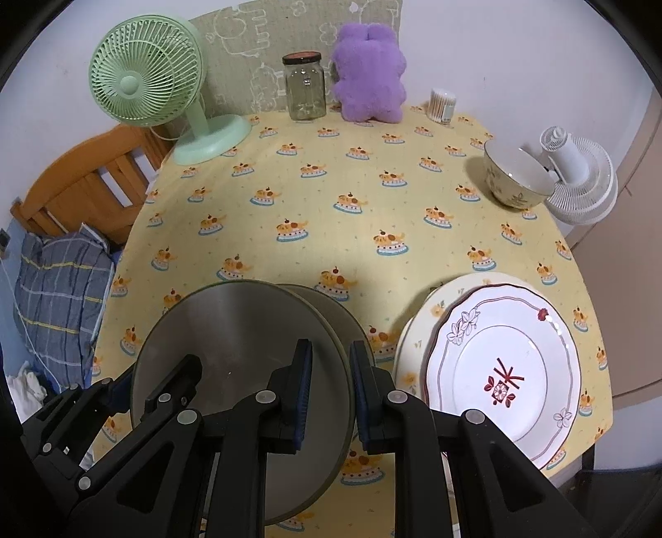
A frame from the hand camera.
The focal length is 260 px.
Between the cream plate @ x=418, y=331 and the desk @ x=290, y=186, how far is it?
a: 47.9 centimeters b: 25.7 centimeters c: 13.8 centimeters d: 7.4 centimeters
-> b
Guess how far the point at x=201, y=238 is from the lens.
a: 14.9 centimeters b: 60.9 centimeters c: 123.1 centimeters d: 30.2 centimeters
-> d
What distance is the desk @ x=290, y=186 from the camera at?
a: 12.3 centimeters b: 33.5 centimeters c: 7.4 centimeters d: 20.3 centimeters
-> b
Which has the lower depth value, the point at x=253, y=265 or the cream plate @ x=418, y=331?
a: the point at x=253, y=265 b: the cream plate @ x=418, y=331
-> b
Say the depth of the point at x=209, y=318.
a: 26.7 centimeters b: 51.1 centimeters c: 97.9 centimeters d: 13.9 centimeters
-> d
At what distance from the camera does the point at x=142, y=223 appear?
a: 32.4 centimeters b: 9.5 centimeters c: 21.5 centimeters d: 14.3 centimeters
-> a
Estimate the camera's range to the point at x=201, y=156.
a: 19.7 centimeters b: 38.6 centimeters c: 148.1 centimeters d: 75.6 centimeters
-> b
